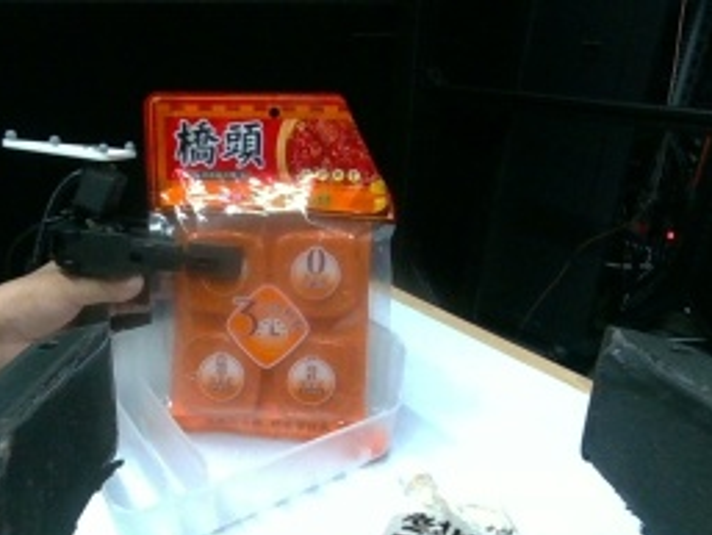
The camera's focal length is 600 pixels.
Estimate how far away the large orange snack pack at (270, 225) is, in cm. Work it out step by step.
Physical size ≈ 25.7 cm
Endpoints: (270, 95), (270, 436)
Size in the image = 436 − 95 = 341 px
Depth = focal length × physical size / size in the image = 600 × 25.7 / 341 = 45.2 cm
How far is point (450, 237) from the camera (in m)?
1.745
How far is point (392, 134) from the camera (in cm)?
156.9
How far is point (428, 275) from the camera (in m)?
1.814
